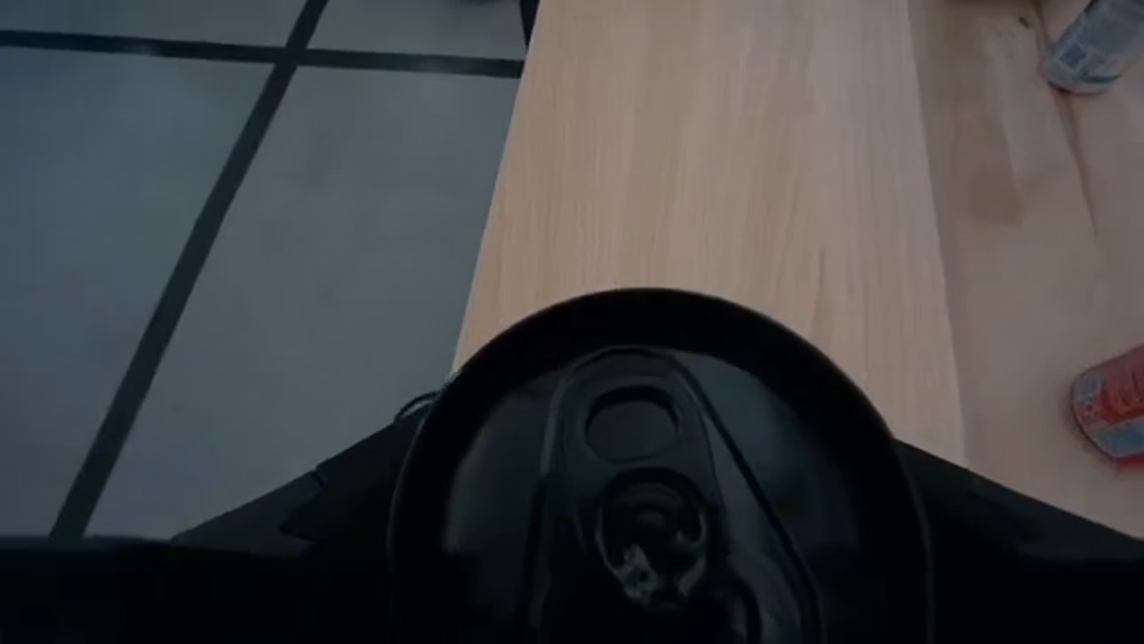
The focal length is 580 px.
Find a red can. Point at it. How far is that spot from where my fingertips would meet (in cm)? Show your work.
Where the fingertips would meet: pixel (629, 429), depth ~ 11.0 cm
Red can: pixel (1110, 385), depth ~ 32.4 cm
Forward = object depth - fingertip depth = 32.4 - 11.0 = 21.4 cm
Right of the fingertips ~ 29.3 cm
Down from the fingertips ~ 1.4 cm
Total distance = sqrt(forward**2 + right**2 + down**2) = sqrt(21.4**2 + 29.3**2 + 1.4**2) = 36.3 cm
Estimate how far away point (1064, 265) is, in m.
0.39
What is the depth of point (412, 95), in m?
1.65
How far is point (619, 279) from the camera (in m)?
0.25
